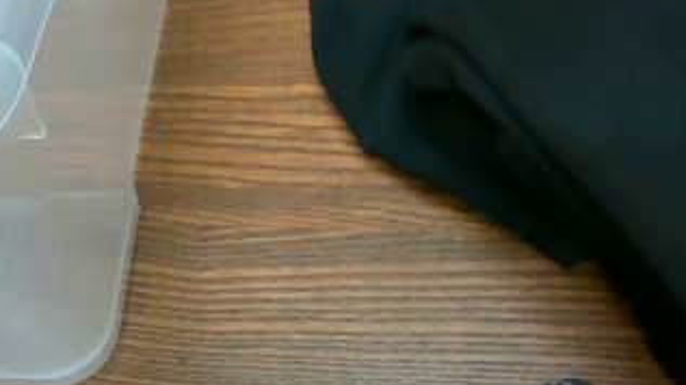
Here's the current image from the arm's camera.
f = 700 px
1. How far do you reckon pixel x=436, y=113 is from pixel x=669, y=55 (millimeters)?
Just about 69 mm.
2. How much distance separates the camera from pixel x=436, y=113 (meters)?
Depth: 0.25 m.
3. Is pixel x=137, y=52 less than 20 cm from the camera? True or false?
false
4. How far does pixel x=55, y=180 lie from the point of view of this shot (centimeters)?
Pixel x=55, y=180 sits about 19 cm away.
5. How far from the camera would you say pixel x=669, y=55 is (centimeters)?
Its depth is about 22 cm.
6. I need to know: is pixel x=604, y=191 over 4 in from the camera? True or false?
true
